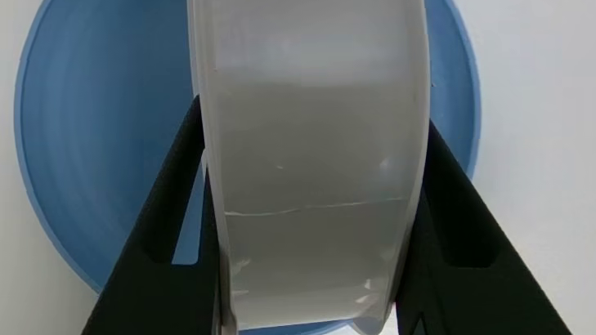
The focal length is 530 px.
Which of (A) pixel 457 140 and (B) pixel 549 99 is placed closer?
(A) pixel 457 140

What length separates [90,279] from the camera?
0.761 feet

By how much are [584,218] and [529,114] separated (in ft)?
0.181

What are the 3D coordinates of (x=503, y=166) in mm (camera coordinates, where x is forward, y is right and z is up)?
(264, 98, 1)

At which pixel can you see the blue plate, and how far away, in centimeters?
(101, 95), 24.7 centimeters

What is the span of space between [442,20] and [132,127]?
0.500 ft

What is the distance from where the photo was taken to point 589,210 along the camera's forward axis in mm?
266

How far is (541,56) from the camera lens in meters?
0.265

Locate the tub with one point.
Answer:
(310, 95)

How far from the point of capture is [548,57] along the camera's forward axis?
0.870 ft

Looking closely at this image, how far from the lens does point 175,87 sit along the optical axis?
252mm

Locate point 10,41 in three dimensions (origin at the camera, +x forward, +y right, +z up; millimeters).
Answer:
(253, -146, 64)

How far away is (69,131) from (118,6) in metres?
0.064

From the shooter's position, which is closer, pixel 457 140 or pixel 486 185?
pixel 457 140

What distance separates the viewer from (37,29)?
22.7 centimetres

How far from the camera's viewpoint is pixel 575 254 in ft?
0.873

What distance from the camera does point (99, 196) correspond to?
0.803 feet

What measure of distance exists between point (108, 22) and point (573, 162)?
23.3 centimetres

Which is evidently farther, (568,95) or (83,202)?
(568,95)
